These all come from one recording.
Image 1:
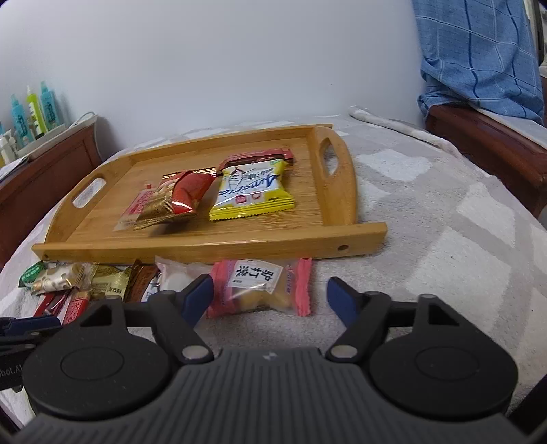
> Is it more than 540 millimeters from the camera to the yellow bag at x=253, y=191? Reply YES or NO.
NO
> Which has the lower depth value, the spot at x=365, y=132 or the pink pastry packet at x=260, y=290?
the pink pastry packet at x=260, y=290
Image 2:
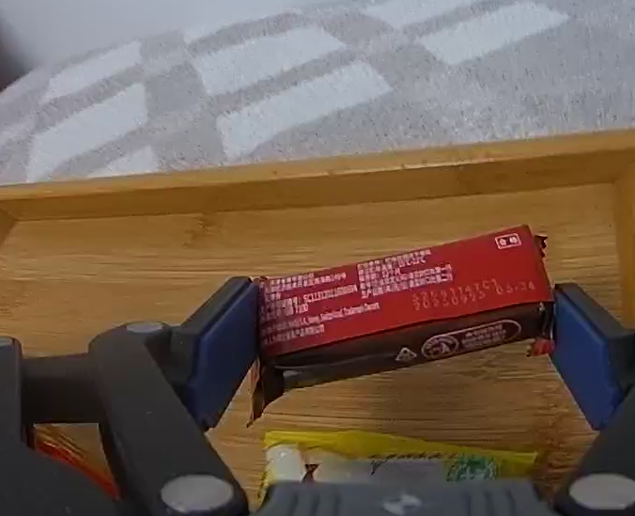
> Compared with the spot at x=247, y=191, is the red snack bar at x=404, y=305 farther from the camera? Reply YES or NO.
NO
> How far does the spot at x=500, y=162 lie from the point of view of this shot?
~250 millimeters
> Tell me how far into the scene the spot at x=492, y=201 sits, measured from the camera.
~256 millimeters
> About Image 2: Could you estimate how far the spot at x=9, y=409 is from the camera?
~77 millimeters
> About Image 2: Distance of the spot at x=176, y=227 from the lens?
~309 millimeters
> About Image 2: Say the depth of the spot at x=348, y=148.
~330 millimeters
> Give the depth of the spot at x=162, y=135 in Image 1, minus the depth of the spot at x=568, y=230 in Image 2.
451 millimeters
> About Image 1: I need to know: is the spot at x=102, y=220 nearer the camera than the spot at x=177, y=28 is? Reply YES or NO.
YES
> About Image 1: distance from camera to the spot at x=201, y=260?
~188 millimeters
